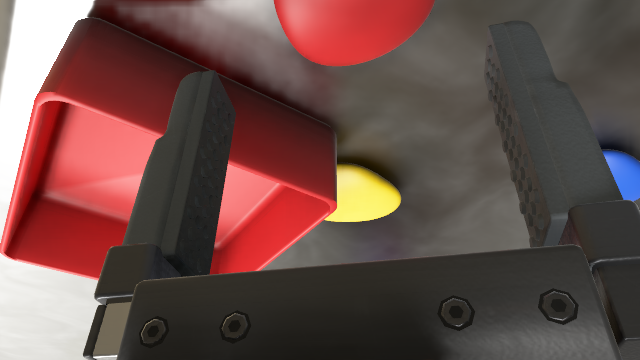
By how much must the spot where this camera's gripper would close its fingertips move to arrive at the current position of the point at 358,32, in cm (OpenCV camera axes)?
(0.6, -2.4, 4.2)

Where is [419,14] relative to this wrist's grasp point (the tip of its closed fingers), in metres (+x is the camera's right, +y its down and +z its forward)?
(0.027, -0.030, 0.042)

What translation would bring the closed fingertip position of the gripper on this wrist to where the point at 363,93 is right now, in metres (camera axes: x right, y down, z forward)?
(0.011, -0.010, 0.086)

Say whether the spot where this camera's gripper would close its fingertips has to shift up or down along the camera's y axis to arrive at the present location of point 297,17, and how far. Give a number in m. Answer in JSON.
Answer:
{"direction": "up", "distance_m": 0.027}

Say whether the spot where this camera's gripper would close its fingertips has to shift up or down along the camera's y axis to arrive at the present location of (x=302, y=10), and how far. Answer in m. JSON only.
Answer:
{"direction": "up", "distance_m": 0.029}

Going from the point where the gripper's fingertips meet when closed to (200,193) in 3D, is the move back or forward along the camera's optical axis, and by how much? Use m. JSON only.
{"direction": "back", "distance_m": 0.019}

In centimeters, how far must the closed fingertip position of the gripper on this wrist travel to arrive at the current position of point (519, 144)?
4.9

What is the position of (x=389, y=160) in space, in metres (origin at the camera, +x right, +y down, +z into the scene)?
(0.036, -0.010, 0.250)

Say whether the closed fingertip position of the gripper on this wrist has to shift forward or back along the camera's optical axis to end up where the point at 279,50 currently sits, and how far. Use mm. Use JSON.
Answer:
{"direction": "forward", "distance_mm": 68}

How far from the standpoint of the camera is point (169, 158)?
10.8 cm

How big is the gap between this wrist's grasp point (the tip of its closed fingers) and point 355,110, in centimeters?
9.5

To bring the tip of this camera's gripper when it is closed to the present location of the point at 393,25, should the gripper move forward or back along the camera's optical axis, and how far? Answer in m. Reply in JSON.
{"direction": "forward", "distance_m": 0.043}

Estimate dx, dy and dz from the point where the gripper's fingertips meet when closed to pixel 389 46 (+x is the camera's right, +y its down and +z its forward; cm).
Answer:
(1.8, -2.2, 5.3)

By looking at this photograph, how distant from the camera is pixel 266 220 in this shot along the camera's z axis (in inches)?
10.45

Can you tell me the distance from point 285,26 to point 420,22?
0.049 m

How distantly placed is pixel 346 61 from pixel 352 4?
2.8cm

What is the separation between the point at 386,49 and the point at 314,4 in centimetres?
3.6

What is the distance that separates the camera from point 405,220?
29.7 cm

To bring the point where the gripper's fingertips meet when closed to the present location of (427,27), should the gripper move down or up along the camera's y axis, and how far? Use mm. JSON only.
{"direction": "up", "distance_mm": 30}

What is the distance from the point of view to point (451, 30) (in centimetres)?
18.6
